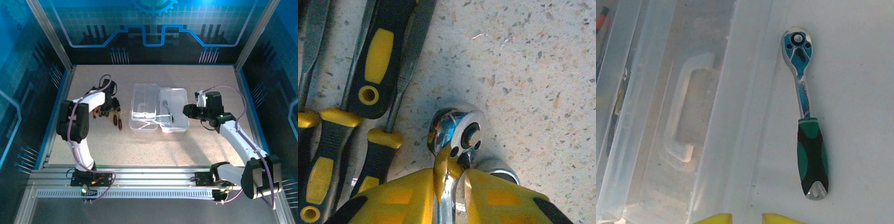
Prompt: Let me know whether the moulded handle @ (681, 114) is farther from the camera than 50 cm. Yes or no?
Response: no

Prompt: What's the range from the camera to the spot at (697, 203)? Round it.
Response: 22 cm

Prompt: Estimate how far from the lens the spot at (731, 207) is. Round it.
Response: 28 cm

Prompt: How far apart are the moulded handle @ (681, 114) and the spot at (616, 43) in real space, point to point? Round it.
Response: 13 cm

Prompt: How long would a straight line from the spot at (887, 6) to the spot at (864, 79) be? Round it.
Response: 6 cm

